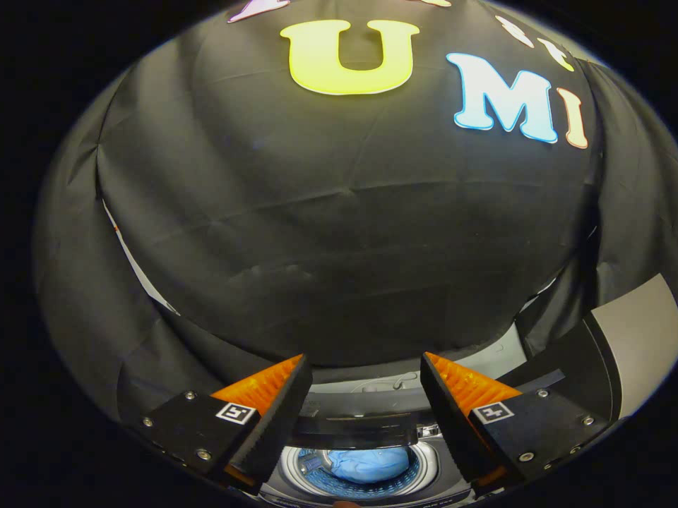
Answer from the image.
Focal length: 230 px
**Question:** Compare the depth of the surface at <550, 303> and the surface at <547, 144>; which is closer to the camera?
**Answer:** surface at <547, 144>

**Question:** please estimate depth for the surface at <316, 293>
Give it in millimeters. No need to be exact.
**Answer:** 661

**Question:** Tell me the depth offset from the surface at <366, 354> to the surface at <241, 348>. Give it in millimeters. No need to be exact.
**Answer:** -182

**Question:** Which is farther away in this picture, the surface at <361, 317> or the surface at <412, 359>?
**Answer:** surface at <412, 359>

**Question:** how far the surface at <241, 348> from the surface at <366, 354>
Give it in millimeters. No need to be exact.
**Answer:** 511

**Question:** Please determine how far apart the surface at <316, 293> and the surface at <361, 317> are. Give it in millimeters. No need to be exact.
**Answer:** 195

